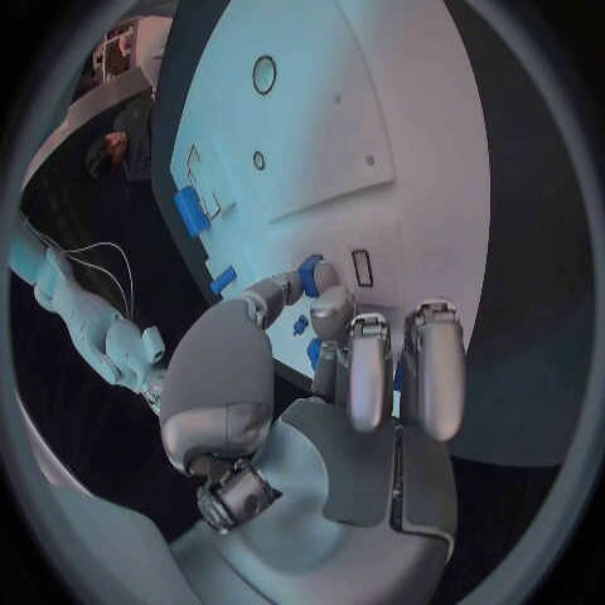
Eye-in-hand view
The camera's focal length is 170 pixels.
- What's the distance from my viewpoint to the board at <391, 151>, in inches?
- 2.7 inches
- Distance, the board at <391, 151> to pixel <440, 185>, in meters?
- 0.029 meters
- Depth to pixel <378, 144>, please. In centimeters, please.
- 6.7 centimeters
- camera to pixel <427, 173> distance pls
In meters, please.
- 0.064 meters
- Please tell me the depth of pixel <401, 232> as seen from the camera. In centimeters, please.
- 9.0 centimeters
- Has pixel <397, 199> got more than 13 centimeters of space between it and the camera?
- no
